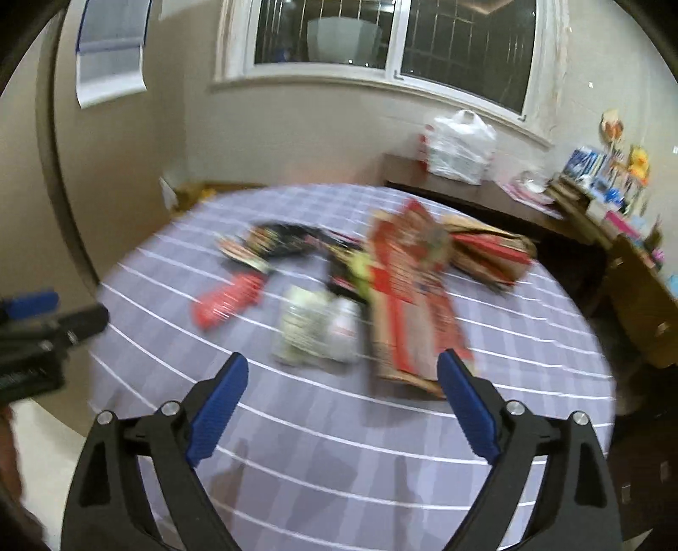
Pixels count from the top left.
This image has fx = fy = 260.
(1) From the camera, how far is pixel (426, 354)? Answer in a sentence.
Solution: The depth is 15.6cm.
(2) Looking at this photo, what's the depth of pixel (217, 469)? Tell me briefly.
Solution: Roughly 10.8cm.
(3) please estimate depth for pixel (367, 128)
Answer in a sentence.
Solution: I'd say 93.1cm.
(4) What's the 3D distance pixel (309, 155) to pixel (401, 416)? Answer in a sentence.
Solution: The distance is about 111.4cm.
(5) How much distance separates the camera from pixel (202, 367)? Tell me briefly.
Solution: Roughly 15.6cm.
